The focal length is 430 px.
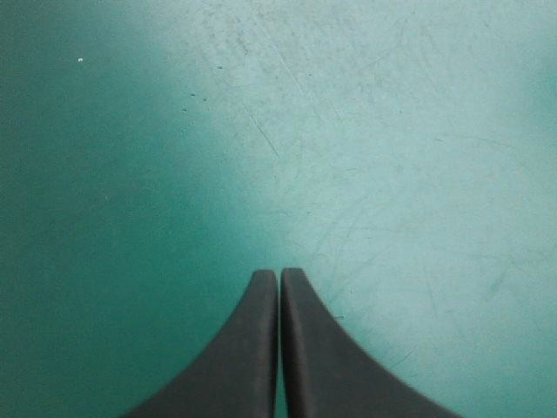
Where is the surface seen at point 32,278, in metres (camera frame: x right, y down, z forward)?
(-0.168, 0.063, 0.301)

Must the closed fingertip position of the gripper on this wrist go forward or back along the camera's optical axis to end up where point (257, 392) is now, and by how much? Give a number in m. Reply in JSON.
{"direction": "back", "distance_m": 0.056}

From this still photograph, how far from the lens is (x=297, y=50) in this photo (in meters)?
0.325

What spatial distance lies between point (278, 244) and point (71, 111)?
19.2 cm

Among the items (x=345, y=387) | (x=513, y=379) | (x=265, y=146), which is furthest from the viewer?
(x=265, y=146)

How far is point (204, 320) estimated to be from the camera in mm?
279

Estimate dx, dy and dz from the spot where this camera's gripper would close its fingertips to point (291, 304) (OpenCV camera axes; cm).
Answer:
(0.2, -0.6, -2.5)

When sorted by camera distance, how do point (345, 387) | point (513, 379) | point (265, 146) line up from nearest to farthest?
point (345, 387), point (513, 379), point (265, 146)

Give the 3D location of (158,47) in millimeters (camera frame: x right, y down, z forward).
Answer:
(-91, -110, 340)

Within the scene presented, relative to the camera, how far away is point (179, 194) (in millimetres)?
305

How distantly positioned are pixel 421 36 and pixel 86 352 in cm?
31.7

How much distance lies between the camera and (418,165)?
11.40 inches

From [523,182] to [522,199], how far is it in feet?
0.038

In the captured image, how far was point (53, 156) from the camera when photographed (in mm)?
325

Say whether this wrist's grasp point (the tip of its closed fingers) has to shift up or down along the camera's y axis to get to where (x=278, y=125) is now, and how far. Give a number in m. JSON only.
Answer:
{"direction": "up", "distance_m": 0.076}

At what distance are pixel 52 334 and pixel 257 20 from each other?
0.268 meters

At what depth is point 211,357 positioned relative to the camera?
0.247ft

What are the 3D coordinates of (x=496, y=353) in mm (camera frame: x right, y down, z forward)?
(129, 97, 254)

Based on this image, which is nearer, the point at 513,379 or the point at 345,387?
the point at 345,387

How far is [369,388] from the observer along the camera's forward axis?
0.213ft

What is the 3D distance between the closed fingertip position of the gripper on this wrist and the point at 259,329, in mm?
35

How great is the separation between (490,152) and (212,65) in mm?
207

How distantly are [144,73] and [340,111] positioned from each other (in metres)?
0.154

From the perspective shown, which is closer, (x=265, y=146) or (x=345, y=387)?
(x=345, y=387)

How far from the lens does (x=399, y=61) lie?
1.024 feet

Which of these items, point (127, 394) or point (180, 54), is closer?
point (127, 394)

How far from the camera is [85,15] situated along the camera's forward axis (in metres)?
0.356
